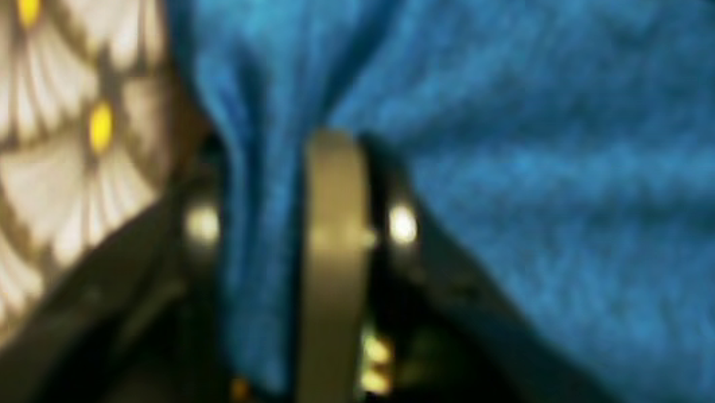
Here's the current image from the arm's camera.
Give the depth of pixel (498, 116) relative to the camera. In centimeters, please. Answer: 12.6
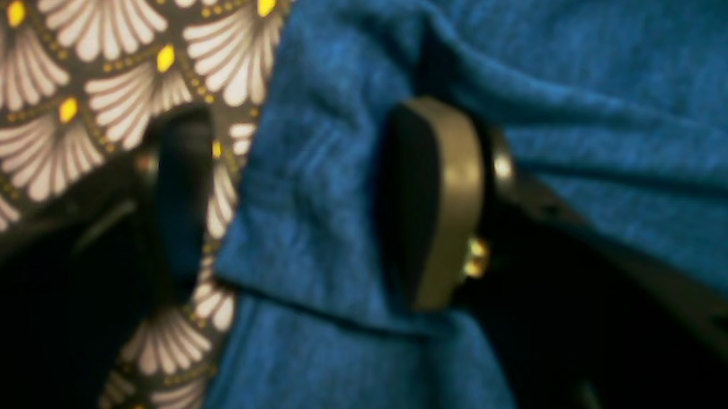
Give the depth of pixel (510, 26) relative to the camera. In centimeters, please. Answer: 11.2
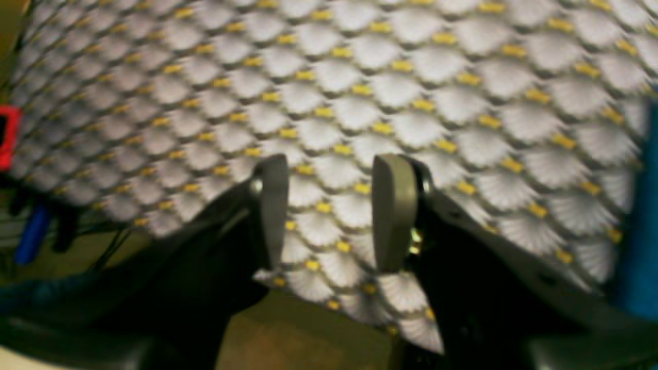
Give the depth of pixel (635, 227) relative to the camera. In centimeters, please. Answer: 14.0
